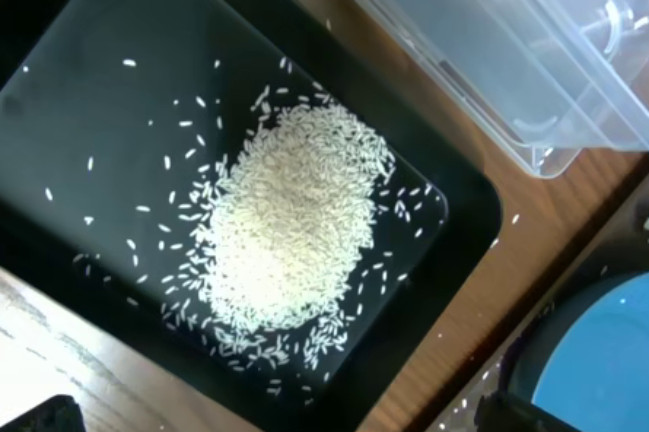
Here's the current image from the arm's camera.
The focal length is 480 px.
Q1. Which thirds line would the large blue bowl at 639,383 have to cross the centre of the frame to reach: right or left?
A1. left

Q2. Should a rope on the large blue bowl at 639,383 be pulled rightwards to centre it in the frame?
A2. no

